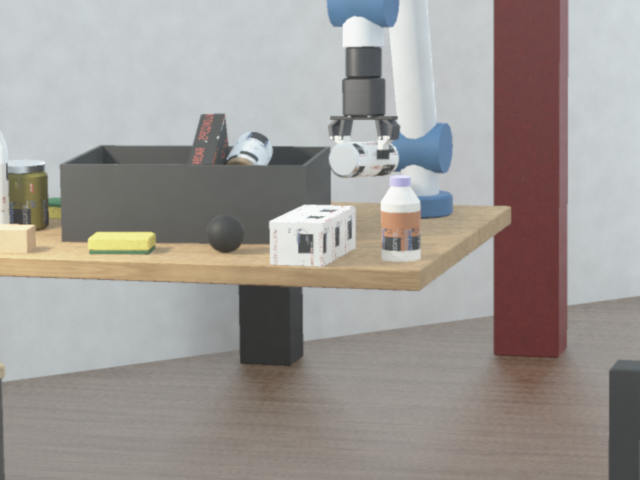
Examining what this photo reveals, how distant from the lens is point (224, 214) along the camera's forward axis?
3718 mm

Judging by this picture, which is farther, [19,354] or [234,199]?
[19,354]

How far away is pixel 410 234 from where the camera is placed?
3538 mm

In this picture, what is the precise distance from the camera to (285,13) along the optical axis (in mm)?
7241

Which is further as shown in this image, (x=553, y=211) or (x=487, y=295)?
(x=487, y=295)

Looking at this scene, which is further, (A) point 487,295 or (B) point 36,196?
(A) point 487,295

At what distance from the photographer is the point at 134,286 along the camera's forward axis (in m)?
7.073

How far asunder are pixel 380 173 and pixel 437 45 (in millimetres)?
3853

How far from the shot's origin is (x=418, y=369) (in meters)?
6.981

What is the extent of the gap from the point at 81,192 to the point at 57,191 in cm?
317.6

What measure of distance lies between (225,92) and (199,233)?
11.350ft

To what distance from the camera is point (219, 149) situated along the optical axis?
379.5 centimetres

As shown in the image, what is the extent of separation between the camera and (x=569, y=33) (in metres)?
7.834

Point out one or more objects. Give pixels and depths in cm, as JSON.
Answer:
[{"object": "bottle", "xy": [400, 222], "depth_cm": 353.2}, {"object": "box", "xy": [312, 235], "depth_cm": 349.8}]

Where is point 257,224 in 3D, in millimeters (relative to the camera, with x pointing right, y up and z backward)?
(-95, 23, -3713)

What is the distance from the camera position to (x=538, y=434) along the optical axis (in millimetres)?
6169

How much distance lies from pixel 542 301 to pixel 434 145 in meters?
3.205

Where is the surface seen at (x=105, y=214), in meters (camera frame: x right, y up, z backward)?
(-0.327, 0.039, -3.746)
